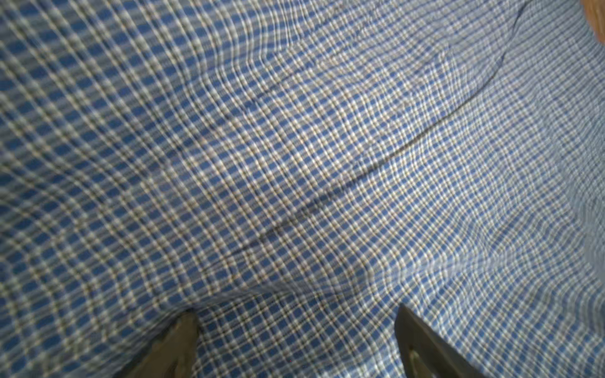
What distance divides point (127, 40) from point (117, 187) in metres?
0.055

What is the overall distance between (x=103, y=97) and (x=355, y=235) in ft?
0.412

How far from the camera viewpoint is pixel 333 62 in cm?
12.5

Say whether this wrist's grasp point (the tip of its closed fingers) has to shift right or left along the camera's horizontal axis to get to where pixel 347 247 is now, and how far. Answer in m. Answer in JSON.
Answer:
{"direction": "right", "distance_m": 0.028}

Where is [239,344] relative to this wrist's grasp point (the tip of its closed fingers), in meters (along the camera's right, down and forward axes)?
(-0.028, 0.017, 0.009)

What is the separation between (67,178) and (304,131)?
0.338 feet

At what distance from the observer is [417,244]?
0.125m

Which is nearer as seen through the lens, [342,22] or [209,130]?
[209,130]

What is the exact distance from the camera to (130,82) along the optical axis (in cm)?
8.3

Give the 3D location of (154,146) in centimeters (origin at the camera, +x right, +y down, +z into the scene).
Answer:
(-6.4, -2.0, 9.5)

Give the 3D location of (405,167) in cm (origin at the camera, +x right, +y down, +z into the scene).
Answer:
(6.6, -1.6, 13.1)

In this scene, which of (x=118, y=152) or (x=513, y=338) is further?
(x=513, y=338)

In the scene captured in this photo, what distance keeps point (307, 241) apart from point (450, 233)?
9.5 cm

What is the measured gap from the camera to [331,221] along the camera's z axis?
0.116 meters

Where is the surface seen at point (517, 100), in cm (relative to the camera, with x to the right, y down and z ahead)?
(17.7, -7.1, 17.0)

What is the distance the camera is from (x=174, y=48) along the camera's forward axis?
0.086 meters

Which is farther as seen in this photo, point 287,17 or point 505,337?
point 505,337

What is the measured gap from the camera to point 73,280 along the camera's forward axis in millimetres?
87

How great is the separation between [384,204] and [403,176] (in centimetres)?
2.2

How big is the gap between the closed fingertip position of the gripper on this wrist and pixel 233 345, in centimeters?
3.6

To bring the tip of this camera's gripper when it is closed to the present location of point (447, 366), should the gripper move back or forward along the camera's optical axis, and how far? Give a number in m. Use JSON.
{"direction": "back", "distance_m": 0.033}

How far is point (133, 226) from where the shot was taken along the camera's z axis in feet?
0.310

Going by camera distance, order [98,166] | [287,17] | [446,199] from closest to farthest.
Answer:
[98,166], [287,17], [446,199]

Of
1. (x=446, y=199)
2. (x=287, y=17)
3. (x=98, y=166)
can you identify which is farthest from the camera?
(x=446, y=199)

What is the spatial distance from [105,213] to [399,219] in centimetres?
14.7

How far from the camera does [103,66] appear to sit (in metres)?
0.078

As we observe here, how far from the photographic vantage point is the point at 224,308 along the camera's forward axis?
0.340 feet
